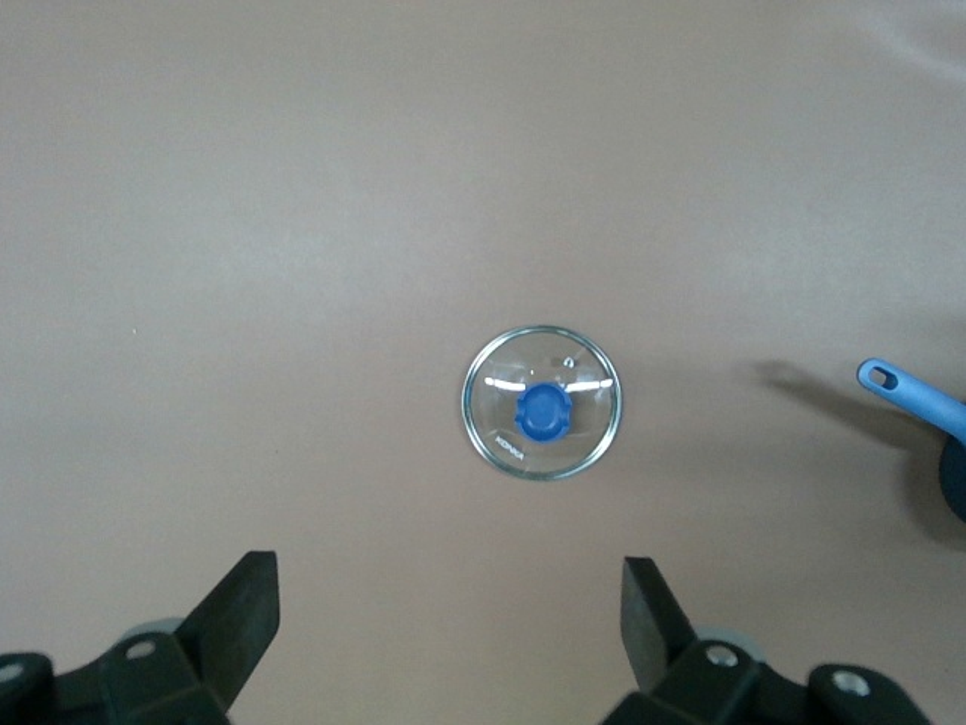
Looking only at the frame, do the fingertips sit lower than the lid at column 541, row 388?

yes

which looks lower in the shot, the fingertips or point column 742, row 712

point column 742, row 712

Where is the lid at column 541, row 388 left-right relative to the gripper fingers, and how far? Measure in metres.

0.063 metres to the right

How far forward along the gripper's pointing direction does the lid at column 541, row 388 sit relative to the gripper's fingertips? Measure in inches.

about 16.7 inches

